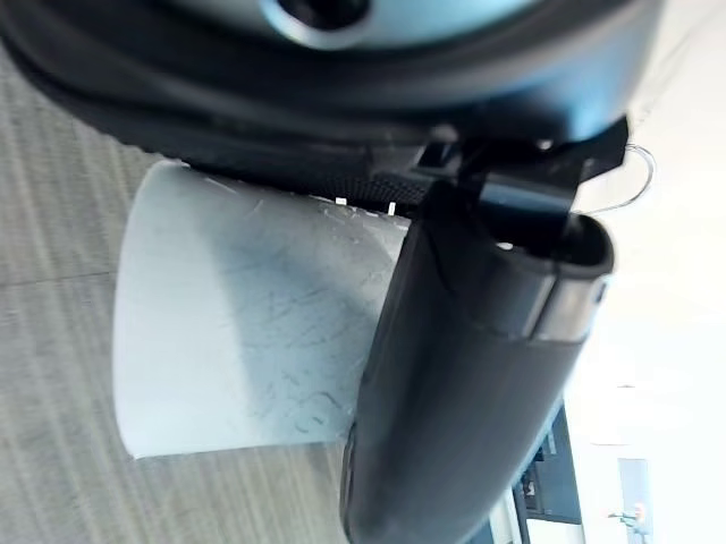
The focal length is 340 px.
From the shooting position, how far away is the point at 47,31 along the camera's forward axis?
0.040 m

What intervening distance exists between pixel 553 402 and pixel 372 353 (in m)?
0.035

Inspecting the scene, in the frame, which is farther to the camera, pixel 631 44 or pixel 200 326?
pixel 200 326

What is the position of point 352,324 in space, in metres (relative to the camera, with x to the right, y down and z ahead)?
(-0.007, 0.010, 0.087)

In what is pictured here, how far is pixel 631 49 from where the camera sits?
0.137 feet

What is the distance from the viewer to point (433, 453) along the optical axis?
2.48 inches

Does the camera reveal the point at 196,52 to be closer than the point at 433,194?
Yes

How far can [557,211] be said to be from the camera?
5.7 cm

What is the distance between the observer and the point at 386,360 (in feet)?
0.222

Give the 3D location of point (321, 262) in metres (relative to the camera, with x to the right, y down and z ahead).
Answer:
(-0.014, -0.006, 0.088)

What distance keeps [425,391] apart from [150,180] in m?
0.080

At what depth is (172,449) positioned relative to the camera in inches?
3.29

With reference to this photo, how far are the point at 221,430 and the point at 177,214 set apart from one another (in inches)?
2.03

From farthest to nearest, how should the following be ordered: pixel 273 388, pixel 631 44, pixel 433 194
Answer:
pixel 273 388
pixel 433 194
pixel 631 44

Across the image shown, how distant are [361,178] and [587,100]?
0.037 m

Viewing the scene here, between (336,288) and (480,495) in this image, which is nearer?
(480,495)

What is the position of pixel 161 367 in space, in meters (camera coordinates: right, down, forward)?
(-0.048, 0.019, 0.077)

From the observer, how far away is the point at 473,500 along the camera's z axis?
0.067 m

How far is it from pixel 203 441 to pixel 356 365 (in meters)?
0.040

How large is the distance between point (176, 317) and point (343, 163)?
52 millimetres

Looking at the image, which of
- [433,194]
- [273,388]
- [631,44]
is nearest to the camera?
[631,44]

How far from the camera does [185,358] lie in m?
0.078

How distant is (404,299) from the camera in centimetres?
6.3
